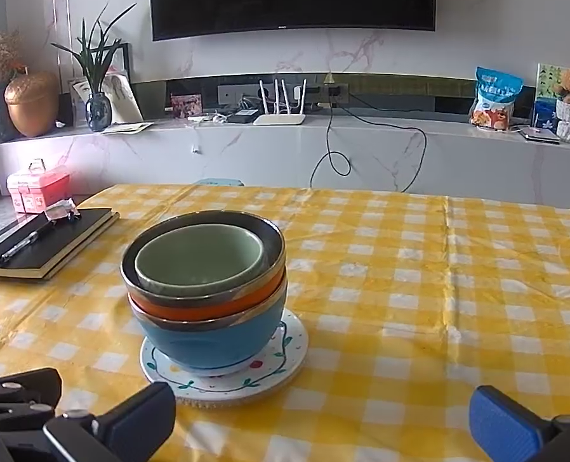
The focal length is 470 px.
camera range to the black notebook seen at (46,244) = 62 cm
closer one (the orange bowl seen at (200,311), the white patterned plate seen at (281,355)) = the orange bowl
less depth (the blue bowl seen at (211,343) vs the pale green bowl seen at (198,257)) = the blue bowl
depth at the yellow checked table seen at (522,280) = 51 cm
